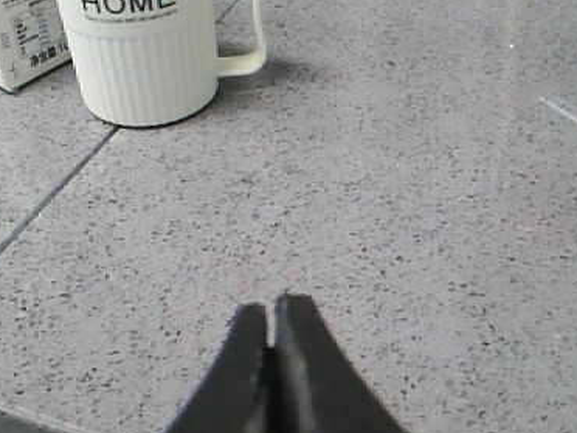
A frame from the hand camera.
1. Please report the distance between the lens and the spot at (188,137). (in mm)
392
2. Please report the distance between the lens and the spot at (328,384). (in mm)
90
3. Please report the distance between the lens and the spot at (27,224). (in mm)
344
